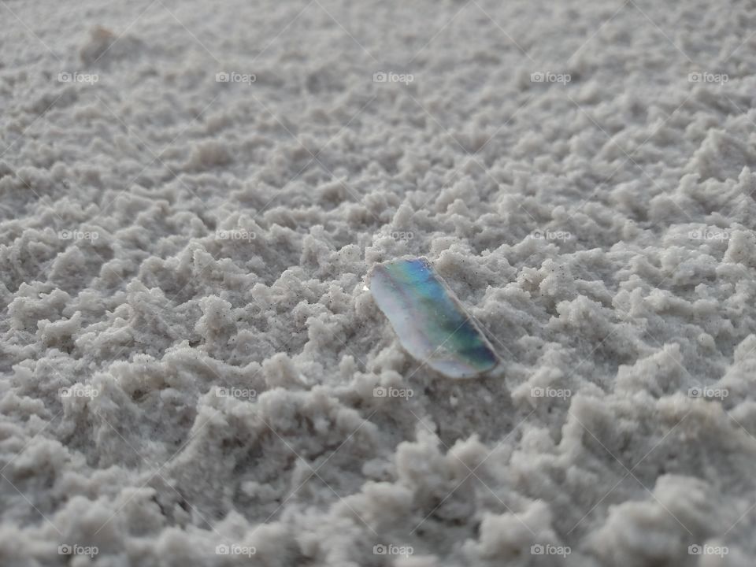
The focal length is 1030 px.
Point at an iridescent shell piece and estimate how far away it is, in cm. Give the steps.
Location: (430, 319)
Edges: (378, 264), (480, 372)
Size in the image = sqrt((480 - 378)^2 + (372 - 264)^2) = 149 px
Physical size ≈ 1.7 cm
Depth = focal length * physical size / size in the image = 1030 * 1.7 / 149 = 11.8 cm
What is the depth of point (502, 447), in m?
0.11
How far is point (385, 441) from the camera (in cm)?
11.0
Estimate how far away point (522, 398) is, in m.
0.11
